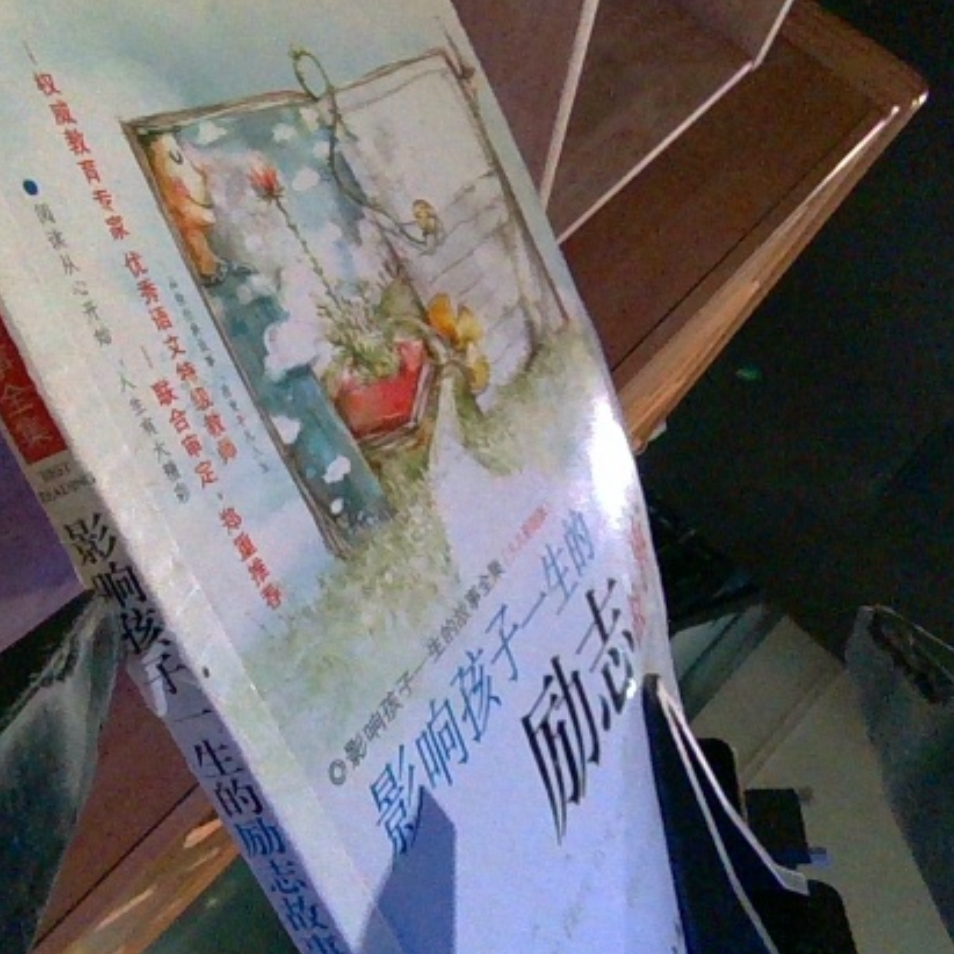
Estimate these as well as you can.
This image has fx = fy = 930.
- the thin white paperback at pixel (351, 453) left/right of gripper: Left
- forward reach from fingertips to the thin white paperback at pixel (351, 453): 5 centimeters
